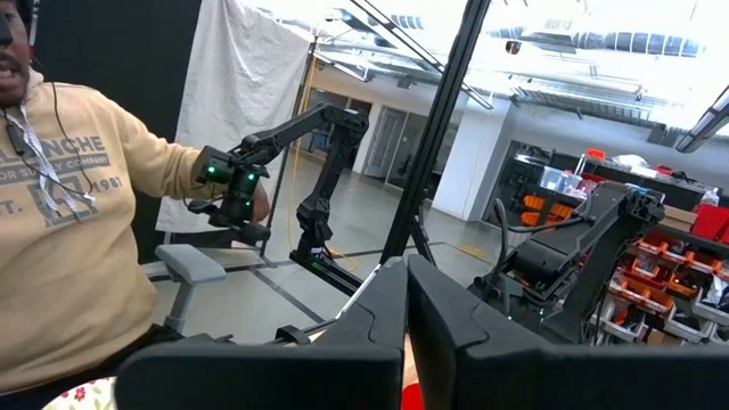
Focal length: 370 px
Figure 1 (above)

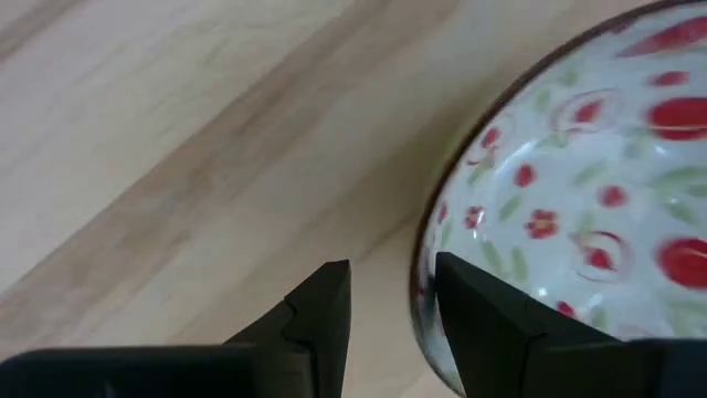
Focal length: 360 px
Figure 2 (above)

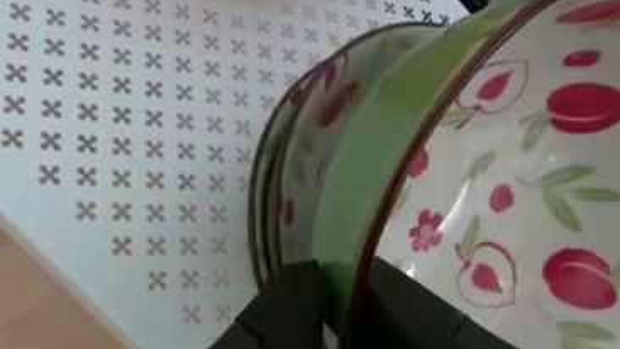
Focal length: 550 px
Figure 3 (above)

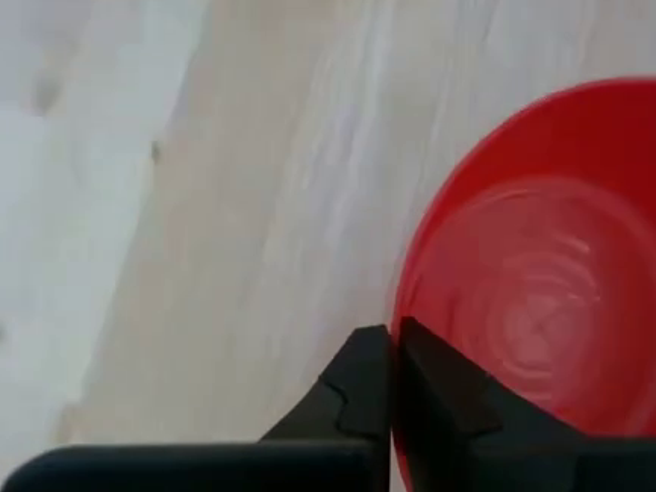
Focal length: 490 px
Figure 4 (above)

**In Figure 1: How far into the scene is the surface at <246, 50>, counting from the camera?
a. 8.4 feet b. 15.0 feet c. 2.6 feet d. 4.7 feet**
a.

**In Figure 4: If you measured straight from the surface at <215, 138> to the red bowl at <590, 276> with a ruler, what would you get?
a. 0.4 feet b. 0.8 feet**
a.

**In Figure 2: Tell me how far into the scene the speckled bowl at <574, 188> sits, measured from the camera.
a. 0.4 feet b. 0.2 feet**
a.

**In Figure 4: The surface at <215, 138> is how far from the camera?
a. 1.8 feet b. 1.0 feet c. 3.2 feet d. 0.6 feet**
d.

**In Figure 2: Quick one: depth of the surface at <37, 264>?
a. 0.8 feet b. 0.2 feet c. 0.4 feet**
c.

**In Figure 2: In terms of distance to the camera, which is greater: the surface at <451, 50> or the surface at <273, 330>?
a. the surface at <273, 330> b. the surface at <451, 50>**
b.

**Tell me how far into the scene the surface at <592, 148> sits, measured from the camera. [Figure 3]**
0.5 feet

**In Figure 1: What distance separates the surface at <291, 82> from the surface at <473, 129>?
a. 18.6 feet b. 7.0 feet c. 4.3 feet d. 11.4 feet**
d.

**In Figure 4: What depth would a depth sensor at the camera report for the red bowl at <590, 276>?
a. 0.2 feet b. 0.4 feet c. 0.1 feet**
b.

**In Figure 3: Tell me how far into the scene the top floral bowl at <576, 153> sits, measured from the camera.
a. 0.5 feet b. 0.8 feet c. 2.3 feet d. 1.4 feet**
a.

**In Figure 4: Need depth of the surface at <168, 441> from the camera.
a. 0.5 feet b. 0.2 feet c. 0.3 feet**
a.

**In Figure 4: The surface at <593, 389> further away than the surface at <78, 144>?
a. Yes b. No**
b.

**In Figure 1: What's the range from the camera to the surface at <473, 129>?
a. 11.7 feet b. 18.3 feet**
b.

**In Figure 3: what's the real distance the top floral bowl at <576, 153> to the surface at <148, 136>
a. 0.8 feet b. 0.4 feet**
b.

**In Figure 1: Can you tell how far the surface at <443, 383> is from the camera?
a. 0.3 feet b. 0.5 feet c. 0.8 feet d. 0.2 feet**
d.

